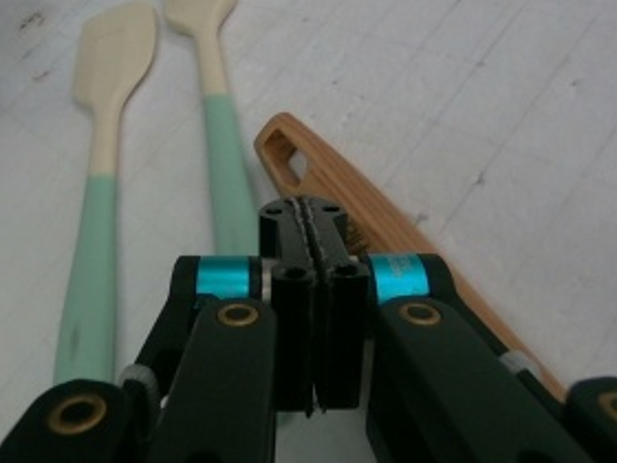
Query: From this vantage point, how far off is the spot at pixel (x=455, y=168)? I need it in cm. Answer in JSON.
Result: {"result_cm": 13.0}
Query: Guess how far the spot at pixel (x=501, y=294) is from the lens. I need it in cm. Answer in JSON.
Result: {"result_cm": 11.2}
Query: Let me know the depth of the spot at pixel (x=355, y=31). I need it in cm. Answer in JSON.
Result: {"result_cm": 16.5}
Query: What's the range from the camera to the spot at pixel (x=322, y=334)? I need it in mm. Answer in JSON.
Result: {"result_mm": 79}
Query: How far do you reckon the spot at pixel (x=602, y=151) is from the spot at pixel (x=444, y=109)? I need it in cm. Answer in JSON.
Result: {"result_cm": 3.9}
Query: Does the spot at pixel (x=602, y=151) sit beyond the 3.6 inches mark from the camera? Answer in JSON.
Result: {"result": true}
